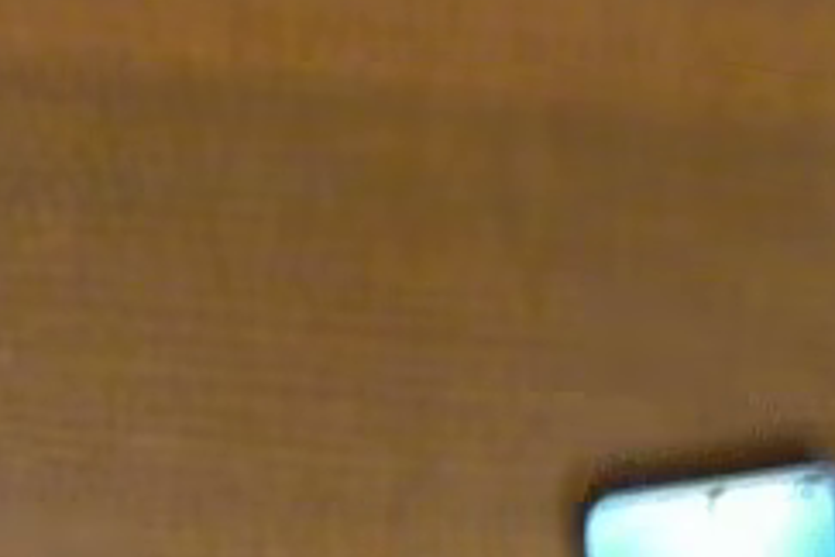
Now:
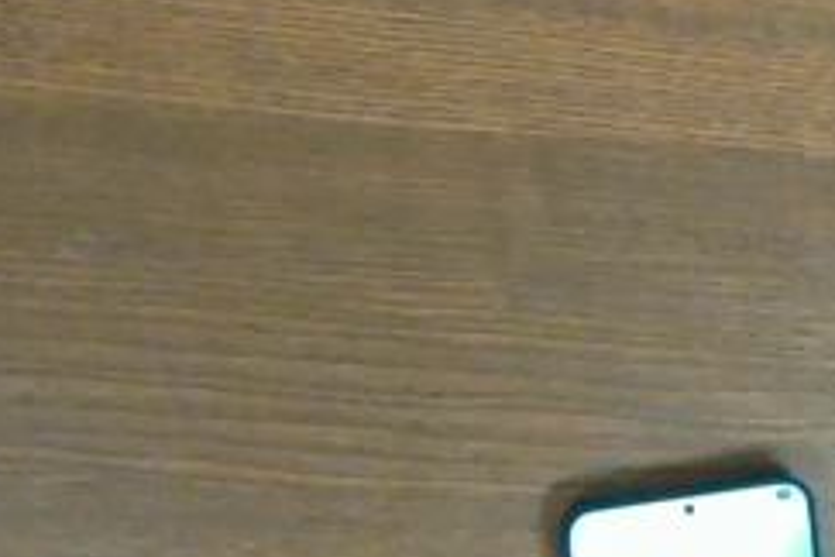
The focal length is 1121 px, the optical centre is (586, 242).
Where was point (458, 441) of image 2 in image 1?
[467, 423]
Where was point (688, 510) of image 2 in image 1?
[711, 499]
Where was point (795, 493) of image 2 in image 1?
[822, 483]
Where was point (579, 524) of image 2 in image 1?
[596, 512]
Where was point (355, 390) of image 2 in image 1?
[358, 367]
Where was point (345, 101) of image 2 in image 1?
[350, 58]
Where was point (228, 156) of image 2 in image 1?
[224, 115]
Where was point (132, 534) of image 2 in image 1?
[118, 518]
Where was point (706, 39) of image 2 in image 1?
out of view
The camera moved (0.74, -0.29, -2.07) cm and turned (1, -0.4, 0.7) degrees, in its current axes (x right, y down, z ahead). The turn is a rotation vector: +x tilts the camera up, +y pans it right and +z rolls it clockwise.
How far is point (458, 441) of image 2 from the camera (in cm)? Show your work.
Match in image 1: (467, 423)
Lens distortion: small
Without the rotation = (467, 423) rotated by (-1, 0.4, -0.7) degrees = (477, 444)
Shift in x = 477 − 458 = 19 px
Pixels from centre = 477 − 586 = -109 px
Depth = (focal length × move right − pixels from centre × move ahead) / shift = (1121 × 0.74 − (-109) × (-2.07)) / 19 = (829.54 − 225.63) / 19 = 603.91 / 19 = 31.8 cm
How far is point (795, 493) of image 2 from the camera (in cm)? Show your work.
Match in image 1: (822, 483)
Lens distortion: small
Without the rotation = (822, 483) rotated by (-1, 0.4, -0.7) degrees = (834, 501)
Shift in x = 834 − 795 = 39 px
Pixels from centre = 834 − 586 = 248 px
Depth = (focal length × move right − pixels from centre × move ahead) / shift = (1121 × 0.74 − 248 × (-2.07)) / 39 = (829.54 − (-513.36)) / 39 = 1342.9 / 39 = 34.4 cm
